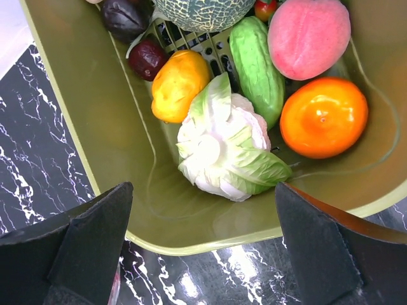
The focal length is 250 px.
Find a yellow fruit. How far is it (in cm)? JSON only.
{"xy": [178, 82], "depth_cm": 28.2}
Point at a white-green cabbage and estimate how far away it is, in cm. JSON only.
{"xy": [222, 140], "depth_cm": 25.0}
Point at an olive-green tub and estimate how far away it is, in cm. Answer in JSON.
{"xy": [115, 128], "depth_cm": 27.4}
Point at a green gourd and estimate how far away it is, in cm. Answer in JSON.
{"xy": [255, 59], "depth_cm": 26.4}
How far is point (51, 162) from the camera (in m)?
0.469
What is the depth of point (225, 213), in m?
0.255
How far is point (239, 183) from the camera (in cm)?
25.6
